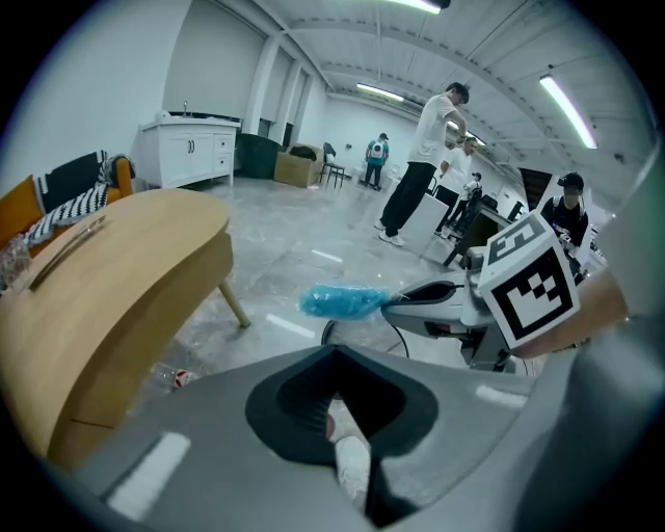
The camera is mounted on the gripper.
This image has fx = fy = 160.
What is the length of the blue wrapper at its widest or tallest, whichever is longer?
4.0 in.

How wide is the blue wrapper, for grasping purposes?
1.6 in.

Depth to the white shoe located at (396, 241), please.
60.8 in.

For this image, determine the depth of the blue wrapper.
7.1 in.

